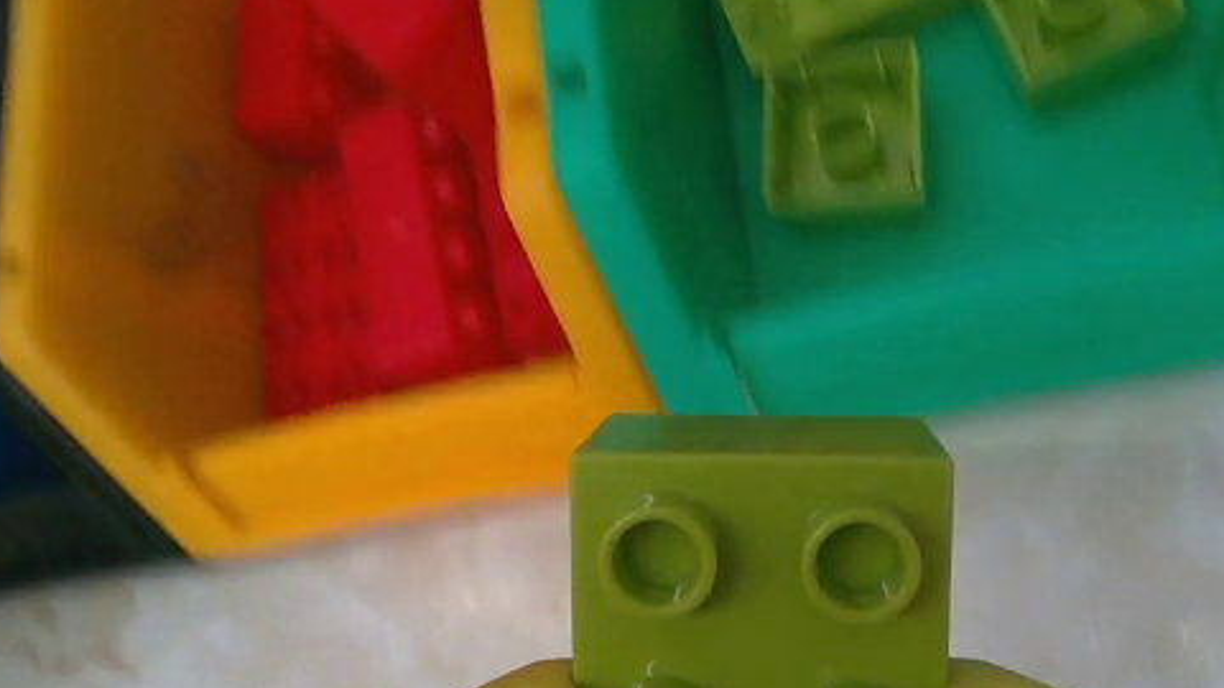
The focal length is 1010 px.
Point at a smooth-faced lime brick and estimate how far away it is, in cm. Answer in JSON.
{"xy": [840, 110], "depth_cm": 20.9}
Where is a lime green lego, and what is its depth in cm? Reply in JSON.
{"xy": [761, 582], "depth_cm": 8.2}
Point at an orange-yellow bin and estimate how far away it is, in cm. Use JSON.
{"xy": [126, 314], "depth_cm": 21.0}
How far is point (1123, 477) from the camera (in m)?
0.20
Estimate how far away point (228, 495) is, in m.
0.21
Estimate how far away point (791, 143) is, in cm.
21.3
